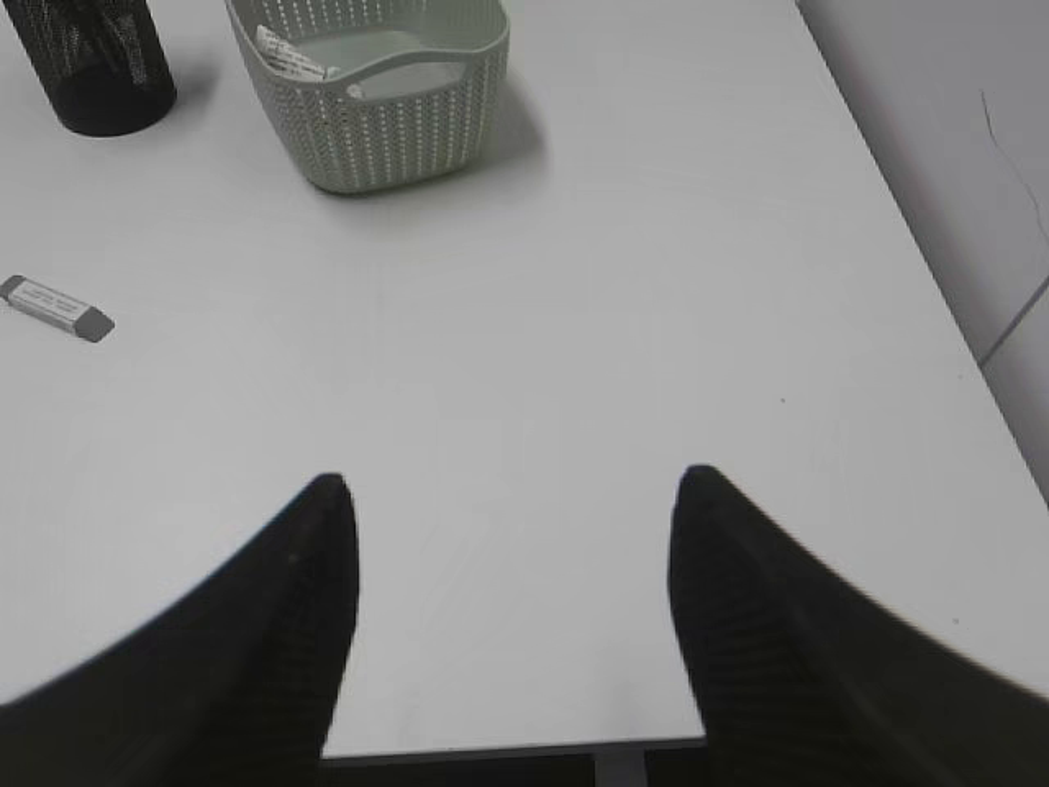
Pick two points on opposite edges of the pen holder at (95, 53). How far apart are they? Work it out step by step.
Real size: about 7.5 cm
Edges: (38, 76), (156, 36)
Apparent size = sqrt((156 - 38)^2 + (76 - 36)^2) = 125 px
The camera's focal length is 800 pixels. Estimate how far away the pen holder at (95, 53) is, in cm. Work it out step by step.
Depth = focal length * real size / apparent size = 800 * 7.5 / 125 = 48.0 cm
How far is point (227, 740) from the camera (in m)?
0.068
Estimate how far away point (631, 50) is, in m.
0.598
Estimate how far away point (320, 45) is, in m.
0.592
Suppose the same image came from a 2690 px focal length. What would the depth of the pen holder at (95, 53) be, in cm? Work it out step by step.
Depth = focal length * real size / apparent size = 2690 * 7.5 / 125 = 161.4 cm
